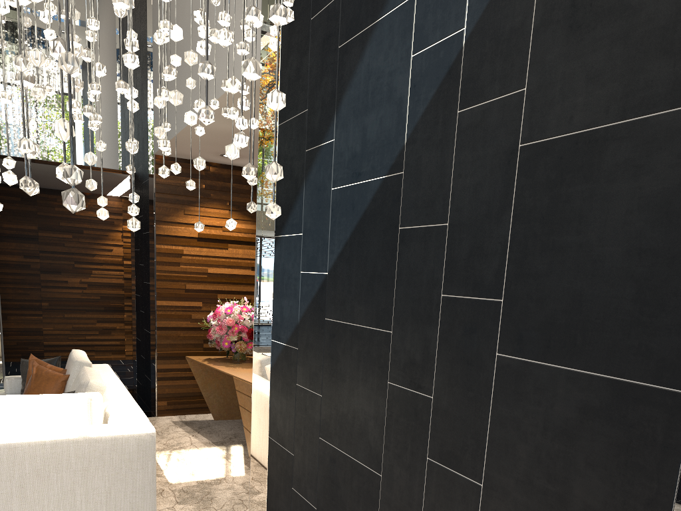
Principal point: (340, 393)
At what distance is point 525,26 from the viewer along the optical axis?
58.6 inches

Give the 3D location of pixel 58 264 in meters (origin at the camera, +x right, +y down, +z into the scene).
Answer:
(-4.67, -2.14, 9.51)

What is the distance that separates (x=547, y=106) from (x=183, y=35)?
4.23 m

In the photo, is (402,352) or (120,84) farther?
(402,352)

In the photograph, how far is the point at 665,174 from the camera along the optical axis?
1.18 metres

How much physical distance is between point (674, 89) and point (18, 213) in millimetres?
10064

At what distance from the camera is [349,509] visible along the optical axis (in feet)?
8.10

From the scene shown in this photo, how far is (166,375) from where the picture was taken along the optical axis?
21.0 feet

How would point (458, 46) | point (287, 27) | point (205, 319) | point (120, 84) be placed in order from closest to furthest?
point (120, 84)
point (458, 46)
point (287, 27)
point (205, 319)

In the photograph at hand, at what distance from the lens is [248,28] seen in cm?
165

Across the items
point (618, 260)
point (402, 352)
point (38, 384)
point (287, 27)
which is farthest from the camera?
point (38, 384)

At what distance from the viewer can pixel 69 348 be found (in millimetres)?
9822

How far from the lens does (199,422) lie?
20.7 feet

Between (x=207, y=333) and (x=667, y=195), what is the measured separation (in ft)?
19.1

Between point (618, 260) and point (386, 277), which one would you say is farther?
point (386, 277)

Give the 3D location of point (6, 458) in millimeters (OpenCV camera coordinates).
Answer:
(-1855, 360, 3189)

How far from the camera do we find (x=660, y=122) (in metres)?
1.18

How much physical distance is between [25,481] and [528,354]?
115 inches

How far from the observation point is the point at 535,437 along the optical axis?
4.99 ft

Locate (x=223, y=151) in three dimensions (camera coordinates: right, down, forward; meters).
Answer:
(-1.13, -2.35, 5.57)

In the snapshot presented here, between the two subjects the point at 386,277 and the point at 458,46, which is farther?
the point at 386,277

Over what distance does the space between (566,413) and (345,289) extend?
122 centimetres

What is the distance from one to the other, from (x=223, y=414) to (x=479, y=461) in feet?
16.6
